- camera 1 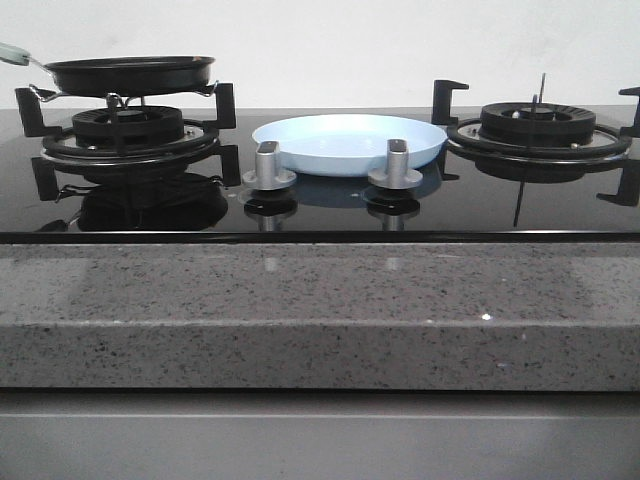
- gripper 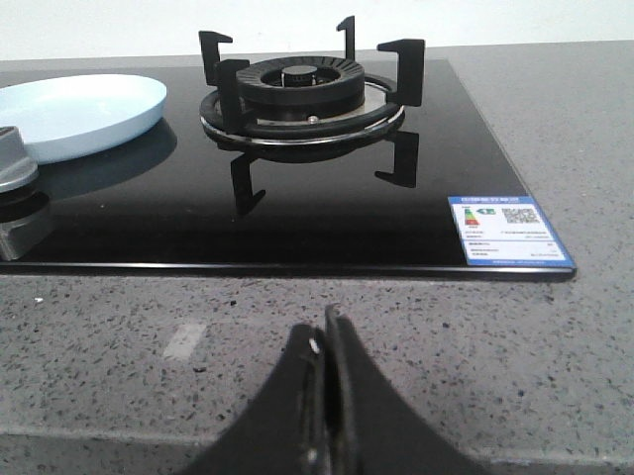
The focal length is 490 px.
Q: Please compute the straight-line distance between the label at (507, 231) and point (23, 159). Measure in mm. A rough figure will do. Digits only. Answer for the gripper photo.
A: 289
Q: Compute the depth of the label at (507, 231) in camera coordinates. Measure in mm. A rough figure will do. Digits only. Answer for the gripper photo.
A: 247
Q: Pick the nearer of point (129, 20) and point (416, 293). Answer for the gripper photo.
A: point (416, 293)
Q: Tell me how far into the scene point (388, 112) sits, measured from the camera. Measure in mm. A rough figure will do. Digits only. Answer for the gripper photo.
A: 384
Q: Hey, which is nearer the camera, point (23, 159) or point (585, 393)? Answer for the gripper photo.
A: point (585, 393)
